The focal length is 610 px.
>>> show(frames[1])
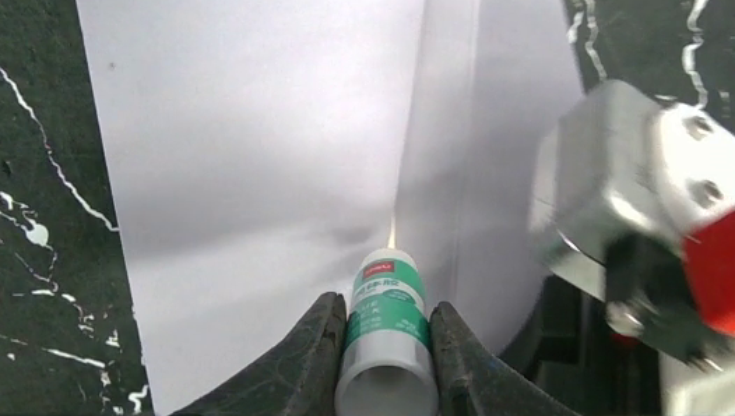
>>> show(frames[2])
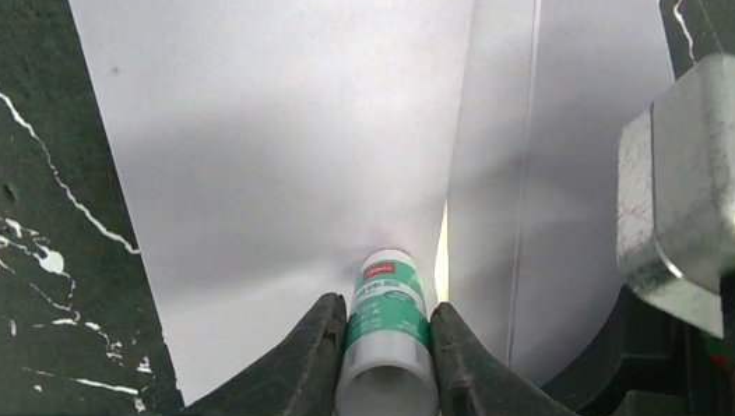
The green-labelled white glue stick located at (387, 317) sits 12.7 cm from the camera.
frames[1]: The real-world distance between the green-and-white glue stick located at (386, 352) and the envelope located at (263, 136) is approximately 9.3 cm.
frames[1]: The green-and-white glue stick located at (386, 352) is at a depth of 11.0 cm.
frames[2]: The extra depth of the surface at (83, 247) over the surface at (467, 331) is 4.1 cm.
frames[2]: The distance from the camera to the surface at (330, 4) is 14.5 cm.
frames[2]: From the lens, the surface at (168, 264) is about 16.6 cm away.
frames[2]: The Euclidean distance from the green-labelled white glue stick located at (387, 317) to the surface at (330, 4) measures 7.4 cm.
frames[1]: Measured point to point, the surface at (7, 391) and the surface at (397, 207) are 13.9 cm apart.
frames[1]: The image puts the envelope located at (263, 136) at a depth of 18.3 cm.
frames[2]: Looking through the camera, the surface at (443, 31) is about 15.4 cm away.
